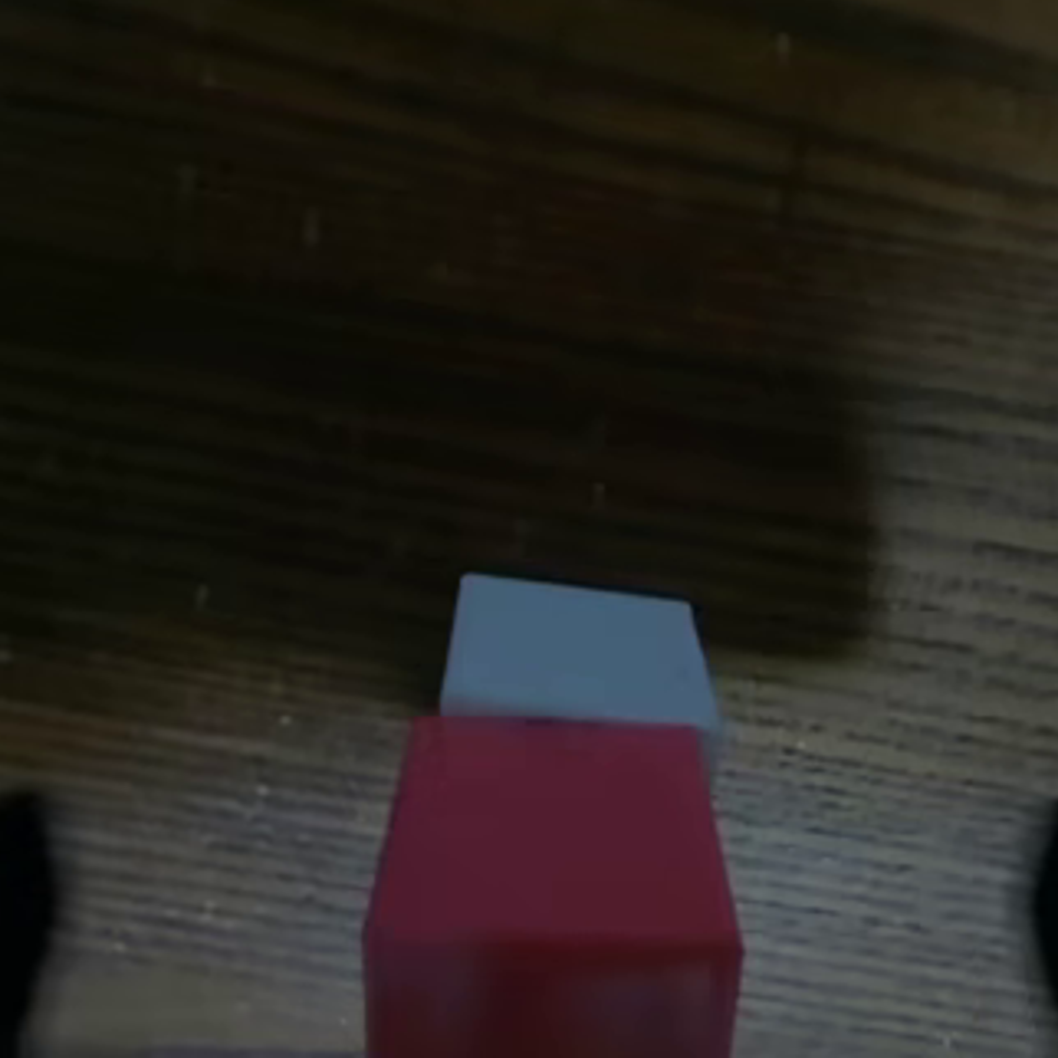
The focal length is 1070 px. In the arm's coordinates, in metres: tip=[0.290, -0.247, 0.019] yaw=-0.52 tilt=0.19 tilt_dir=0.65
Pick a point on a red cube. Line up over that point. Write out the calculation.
Red cube: pixel (553, 875)
Where the gripper would land: (531, 863)
Gap right in the image ≈ 0.002 m
Gap up in the image ≈ 0.007 m
Image right, in the arm's axes = (cos(yaw), sin(yaw)) = (cos(-0.52), sin(-0.52)) = (0.868, -0.497)
Image up, in the arm's axes = (-sin(yaw), cos(yaw)) = (0.497, 0.868)
Move = gap right * image right + gap up * image up = 0.002 * (0.868, -0.497) + 0.007 * (0.497, 0.868) = (0.005, 0.005) m
Goal = tip + move = (0.290, -0.247) + (0.005, 0.005) = (0.295, -0.242) m
Length of the move = sqrt(0.005^2 + 0.005^2) = 0.007 m
Lined up before the move (within 0.02 m)? 0.007 < 0.02, so yes
